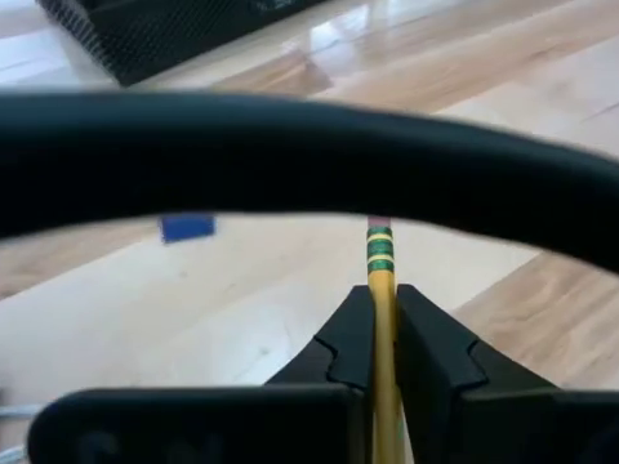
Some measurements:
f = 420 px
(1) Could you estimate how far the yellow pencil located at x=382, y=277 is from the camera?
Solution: 10.5 cm
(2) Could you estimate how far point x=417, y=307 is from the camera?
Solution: 8.9 cm
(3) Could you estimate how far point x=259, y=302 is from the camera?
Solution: 15.1 cm
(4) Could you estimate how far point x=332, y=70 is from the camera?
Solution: 23.1 cm
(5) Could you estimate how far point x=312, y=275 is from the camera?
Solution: 15.6 cm
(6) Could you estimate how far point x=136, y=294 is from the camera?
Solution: 15.5 cm
